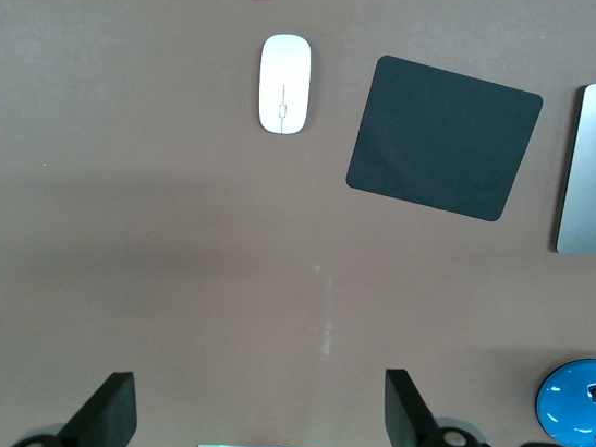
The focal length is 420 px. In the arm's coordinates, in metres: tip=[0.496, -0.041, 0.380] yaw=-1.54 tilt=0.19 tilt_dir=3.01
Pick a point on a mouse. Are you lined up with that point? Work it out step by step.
Mouse: pixel (287, 55)
Spot straight below the gripper: (289, 182)
Gap right in the image ≈ 0.000 m
Gap up in the image ≈ 0.151 m
Image right, in the arm's axes = (cos(yaw), sin(yaw)) = (cos(-1.54), sin(-1.54)) = (0.031, -1.000)
Image up, in the arm's axes = (-sin(yaw), cos(yaw)) = (1.000, 0.031)
Move = gap right · image right + gap up · image up = 0.000 · (0.031, -1.000) + 0.151 · (1.000, 0.031) = (0.151, 0.005) m
Goal = tip + move = (0.496, -0.041) + (0.151, 0.005) = (0.647, -0.036) m
Length of the move = √(0.151² + 0.005²) = 0.151 m
Lined up (within 0.02 m)? 0.151 ≥ 0.02, so no
